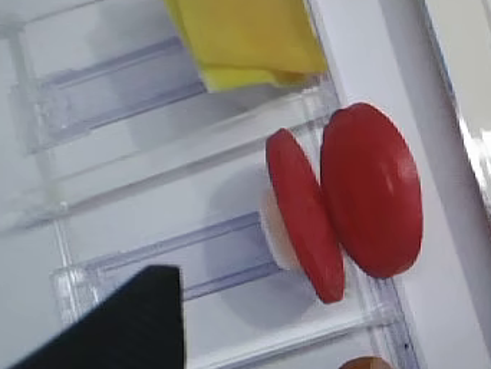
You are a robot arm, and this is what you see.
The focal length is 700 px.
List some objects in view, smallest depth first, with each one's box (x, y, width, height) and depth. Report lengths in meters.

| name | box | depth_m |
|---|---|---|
| red tomato slice | [320, 103, 104, 176] | 0.315 |
| red tomato slice | [266, 129, 79, 174] | 0.318 |

